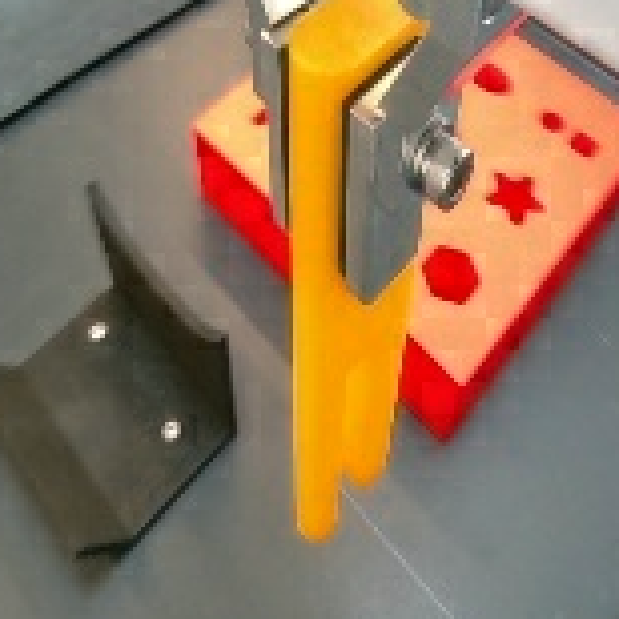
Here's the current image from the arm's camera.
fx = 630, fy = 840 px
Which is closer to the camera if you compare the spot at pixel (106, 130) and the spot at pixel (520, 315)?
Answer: The spot at pixel (520, 315)
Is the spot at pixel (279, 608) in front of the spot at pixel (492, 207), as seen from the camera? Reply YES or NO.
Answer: YES
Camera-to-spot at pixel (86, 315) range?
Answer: Roughly 0.408 m
